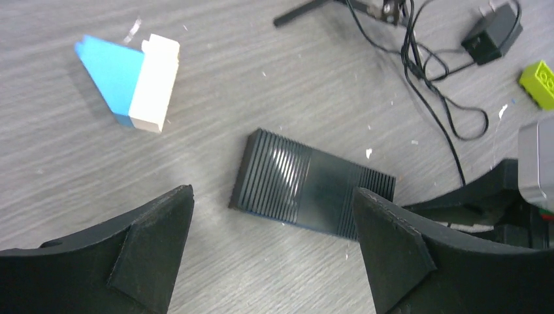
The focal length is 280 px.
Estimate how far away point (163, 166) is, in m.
0.22
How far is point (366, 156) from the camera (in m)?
0.29
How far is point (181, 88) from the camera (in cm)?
23.4
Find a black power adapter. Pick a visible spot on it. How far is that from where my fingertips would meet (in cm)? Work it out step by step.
Where the fingertips would meet: at (272, 192), depth: about 14.9 cm
Black power adapter: at (487, 42), depth: about 34.4 cm
Forward = object depth - fingertip depth = 34.4 - 14.9 = 19.5 cm
Right of the fingertips: about 26.2 cm
Down from the fingertips: about -16.1 cm
Straight-line distance = sqrt(forward^2 + right^2 + down^2) = sqrt(19.5^2 + 26.2^2 + (-16.1)^2) = 36.4 cm
